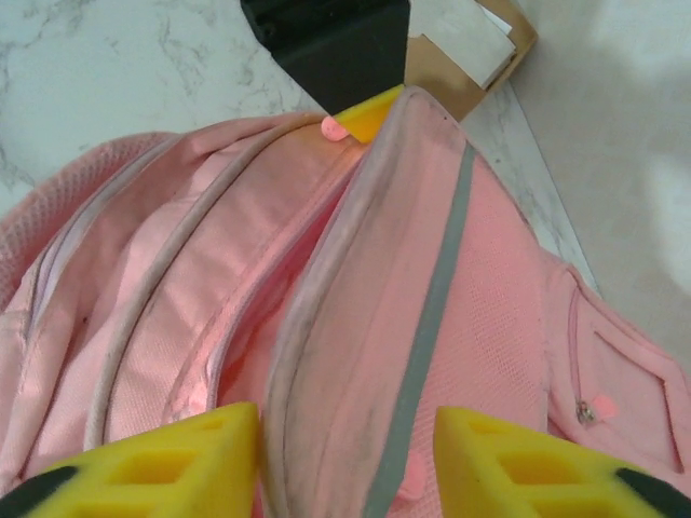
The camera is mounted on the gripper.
From the camera, pixel column 503, row 97 is more distant than pixel column 251, row 99 by 19.9 centimetres.
Depth comparison of pixel column 439, row 461 and pixel column 303, row 79: the farther is pixel column 303, row 79.
Seen from the camera, pixel column 160, row 43 lies at a depth of 33.8 centimetres.
Of the pair pixel column 554, row 464 and pixel column 563, row 42, the one farther out is pixel column 563, row 42.
From pixel column 503, row 97 to pixel column 160, row 43 it is 42.2 centimetres.
